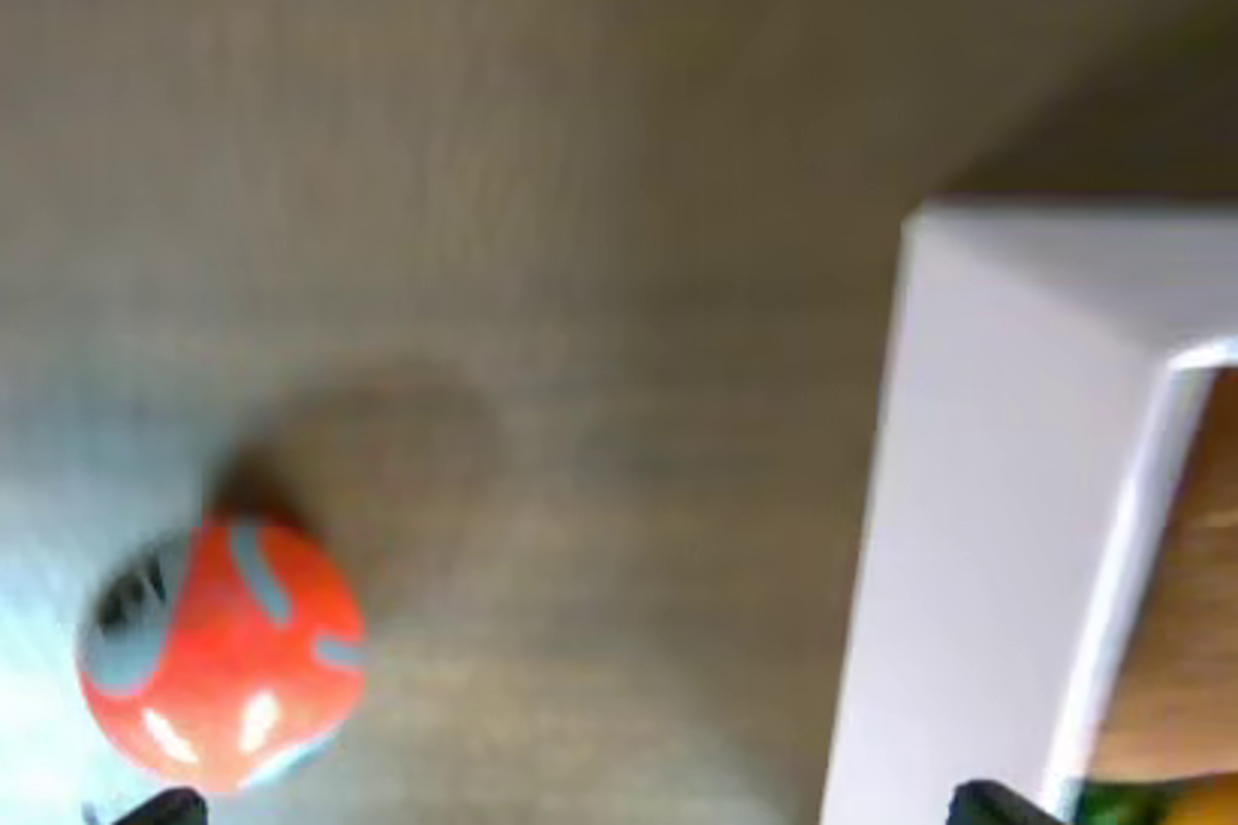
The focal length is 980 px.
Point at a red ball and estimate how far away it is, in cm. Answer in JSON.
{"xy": [221, 681], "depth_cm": 19.5}
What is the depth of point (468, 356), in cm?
21.9
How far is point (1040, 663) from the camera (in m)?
0.135
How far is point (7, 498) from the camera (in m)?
0.236
